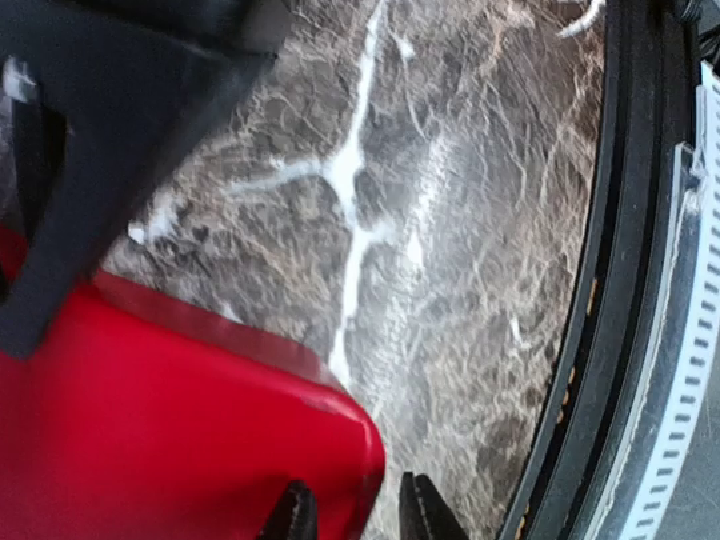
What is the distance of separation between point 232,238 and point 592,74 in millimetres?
184

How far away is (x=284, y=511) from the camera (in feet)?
0.25

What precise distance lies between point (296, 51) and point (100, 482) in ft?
0.50

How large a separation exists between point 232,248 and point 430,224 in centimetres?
7.3

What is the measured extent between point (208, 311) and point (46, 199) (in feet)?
0.22

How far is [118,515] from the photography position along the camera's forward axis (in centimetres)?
8.4

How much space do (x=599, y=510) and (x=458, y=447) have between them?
10.2 centimetres

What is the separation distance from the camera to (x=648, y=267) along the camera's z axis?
0.20 metres

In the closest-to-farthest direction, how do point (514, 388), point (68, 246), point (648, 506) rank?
point (68, 246) → point (514, 388) → point (648, 506)

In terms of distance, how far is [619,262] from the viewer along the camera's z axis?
7.66 inches

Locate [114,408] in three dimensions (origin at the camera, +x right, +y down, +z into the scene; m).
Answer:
(-0.051, 0.029, 0.083)

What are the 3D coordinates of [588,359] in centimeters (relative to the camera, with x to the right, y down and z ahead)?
(10.5, 4.2, 19.1)

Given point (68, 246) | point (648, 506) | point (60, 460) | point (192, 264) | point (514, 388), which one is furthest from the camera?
point (648, 506)

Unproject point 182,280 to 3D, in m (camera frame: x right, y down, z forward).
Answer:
(-0.061, 0.004, 0.148)

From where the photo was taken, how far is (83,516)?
0.08 metres

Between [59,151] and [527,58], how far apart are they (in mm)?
186

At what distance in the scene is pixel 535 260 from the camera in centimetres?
18.2

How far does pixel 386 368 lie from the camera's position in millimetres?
166

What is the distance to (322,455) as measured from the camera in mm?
95

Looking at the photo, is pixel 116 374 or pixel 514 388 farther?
pixel 514 388

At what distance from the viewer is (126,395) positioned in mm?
84

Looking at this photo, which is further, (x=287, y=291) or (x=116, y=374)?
(x=287, y=291)

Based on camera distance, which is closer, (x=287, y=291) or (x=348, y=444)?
(x=348, y=444)
